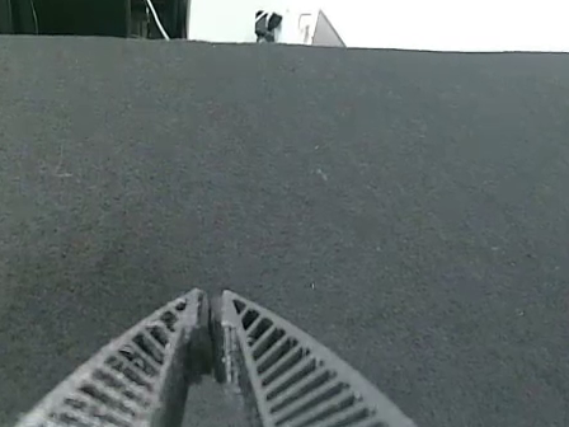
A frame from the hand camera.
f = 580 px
How far is the surface at (507,136) to the surface at (92,48)?
1) 49.1 centimeters
2) 33.0 centimeters
2
Is the surface at (343,254) or is the surface at (92,48) the farther one from the camera?
1) the surface at (343,254)
2) the surface at (92,48)
2
For this image, determine the depth of the surface at (490,188).
1) 18.6 centimeters
2) 39.7 centimeters
3) 27.2 centimeters
2
Report the depth value at the surface at (311,101).
1) 101.6 centimeters
2) 67.3 centimeters
3) 44.5 centimeters
3
Range to the surface at (475,191)?
1) 19.6 centimeters
2) 4.9 centimeters
3) 9.8 centimeters
4) 39.2 centimeters
4
What's the depth to the surface at (507,136)?
1) 90.7 centimeters
2) 44.7 centimeters
2
What's the distance between the surface at (490,188) and the surface at (475,191)?
1) 2.3 centimeters
2) 1.3 centimeters
2
